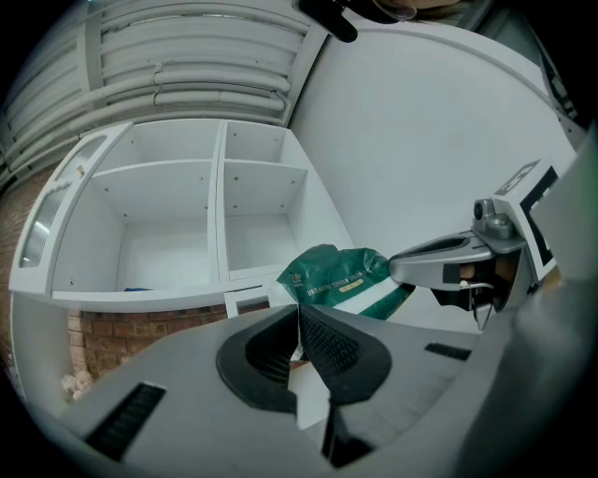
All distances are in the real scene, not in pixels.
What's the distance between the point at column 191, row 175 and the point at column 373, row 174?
0.692 meters
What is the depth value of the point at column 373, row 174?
0.569 meters
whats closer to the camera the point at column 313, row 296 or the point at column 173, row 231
the point at column 313, row 296
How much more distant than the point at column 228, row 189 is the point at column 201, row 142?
0.065 meters
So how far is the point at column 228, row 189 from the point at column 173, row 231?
0.252 meters
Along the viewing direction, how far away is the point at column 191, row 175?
0.308 meters
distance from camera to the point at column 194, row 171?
0.303 meters
